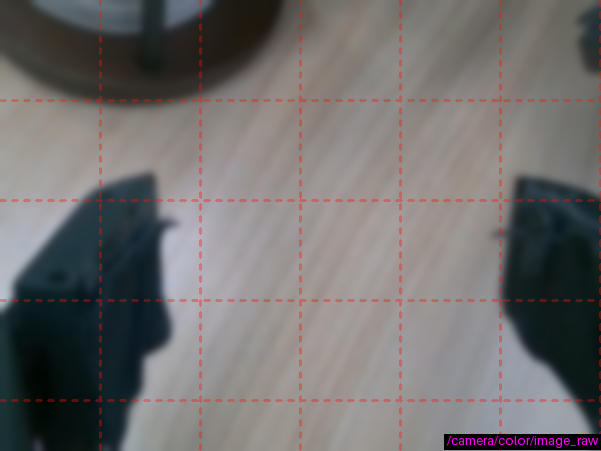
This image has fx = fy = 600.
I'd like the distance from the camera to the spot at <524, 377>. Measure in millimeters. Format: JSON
{"result_mm": 185}

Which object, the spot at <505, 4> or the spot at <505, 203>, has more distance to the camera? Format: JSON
{"result": "spot at <505, 4>"}

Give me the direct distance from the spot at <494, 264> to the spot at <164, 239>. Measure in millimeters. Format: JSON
{"result_mm": 105}

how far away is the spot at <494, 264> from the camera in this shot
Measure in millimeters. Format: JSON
{"result_mm": 197}

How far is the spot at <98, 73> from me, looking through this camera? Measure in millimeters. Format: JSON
{"result_mm": 178}

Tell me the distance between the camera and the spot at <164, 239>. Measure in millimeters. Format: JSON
{"result_mm": 175}

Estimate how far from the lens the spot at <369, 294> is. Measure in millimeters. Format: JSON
{"result_mm": 183}

